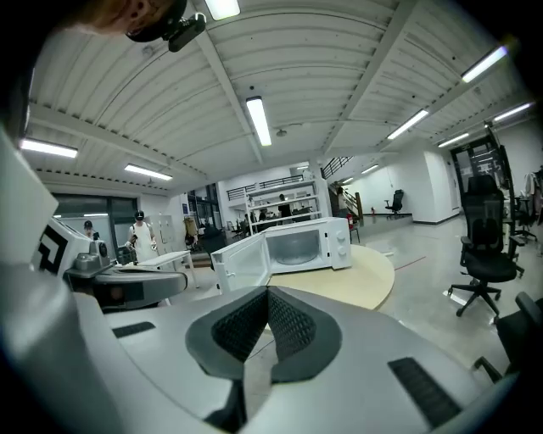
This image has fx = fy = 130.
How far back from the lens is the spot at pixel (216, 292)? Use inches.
Somewhere near 83.6 in.

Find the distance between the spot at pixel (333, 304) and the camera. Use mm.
66 mm, roughly.

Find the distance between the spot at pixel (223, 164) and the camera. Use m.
Somewhere near 3.461 m.

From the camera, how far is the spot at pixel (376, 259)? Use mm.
Its depth is about 564 mm.

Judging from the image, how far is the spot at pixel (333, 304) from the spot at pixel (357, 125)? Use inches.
It's about 143.9 in.

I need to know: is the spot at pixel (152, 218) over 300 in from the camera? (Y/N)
N

